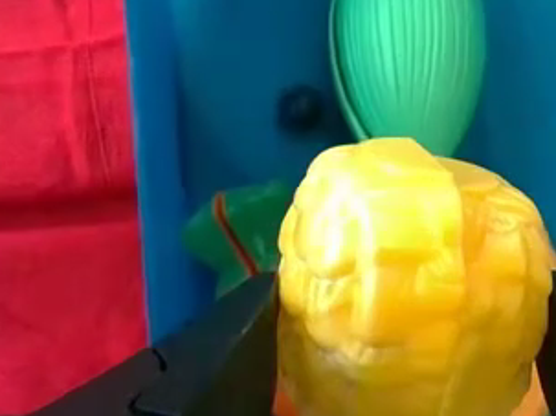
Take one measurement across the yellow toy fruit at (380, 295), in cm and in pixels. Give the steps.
Actual size ≈ 4.3 cm
Opposite edges: (279, 269), (542, 339)
Apparent size = sqrt((542 - 279)^2 + (339 - 269)^2) = 272 px
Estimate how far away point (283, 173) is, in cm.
19.8
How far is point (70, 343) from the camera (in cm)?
17.5
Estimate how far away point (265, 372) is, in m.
0.09
